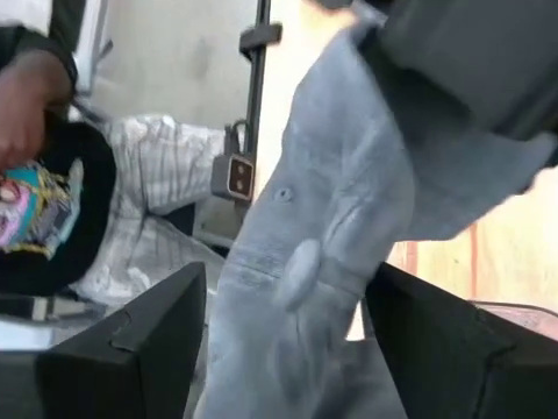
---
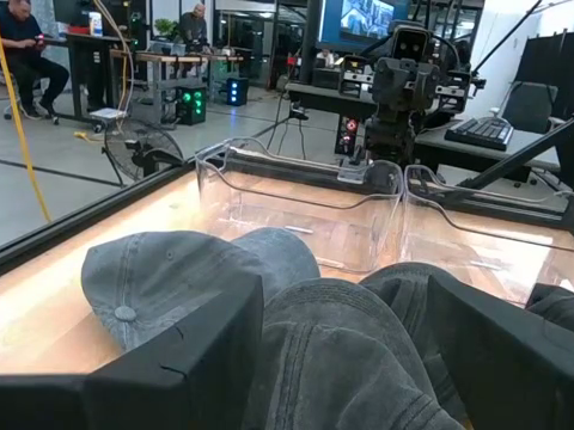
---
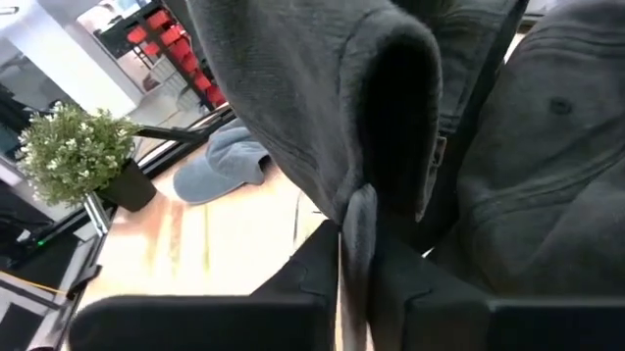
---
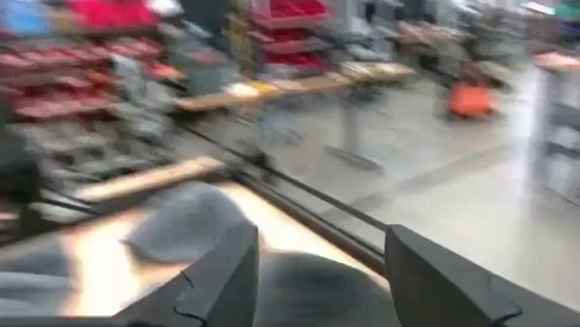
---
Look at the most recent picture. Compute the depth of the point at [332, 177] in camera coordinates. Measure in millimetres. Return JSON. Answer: {"result_mm": 2990}
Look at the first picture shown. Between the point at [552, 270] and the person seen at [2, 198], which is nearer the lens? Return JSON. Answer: {"result": "point at [552, 270]"}
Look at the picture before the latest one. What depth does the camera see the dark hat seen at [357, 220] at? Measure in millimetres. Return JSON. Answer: {"result_mm": 83}
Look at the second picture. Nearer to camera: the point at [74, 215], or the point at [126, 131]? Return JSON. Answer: {"result": "point at [74, 215]"}
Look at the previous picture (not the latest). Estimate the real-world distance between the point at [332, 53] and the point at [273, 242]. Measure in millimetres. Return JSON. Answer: {"result_mm": 294}
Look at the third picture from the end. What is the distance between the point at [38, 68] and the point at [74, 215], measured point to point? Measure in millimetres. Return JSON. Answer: {"result_mm": 4537}
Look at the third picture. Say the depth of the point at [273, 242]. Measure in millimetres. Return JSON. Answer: {"result_mm": 351}
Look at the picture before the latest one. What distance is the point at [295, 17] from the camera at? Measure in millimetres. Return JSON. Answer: {"result_mm": 86}
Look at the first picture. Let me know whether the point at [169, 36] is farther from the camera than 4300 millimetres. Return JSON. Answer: {"result": false}
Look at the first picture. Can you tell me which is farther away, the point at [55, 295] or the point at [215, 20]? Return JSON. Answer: {"result": "point at [215, 20]"}
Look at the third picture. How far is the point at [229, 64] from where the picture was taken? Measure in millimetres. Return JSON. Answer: {"result_mm": 109}
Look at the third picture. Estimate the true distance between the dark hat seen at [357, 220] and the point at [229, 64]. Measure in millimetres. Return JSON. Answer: {"result_mm": 70}
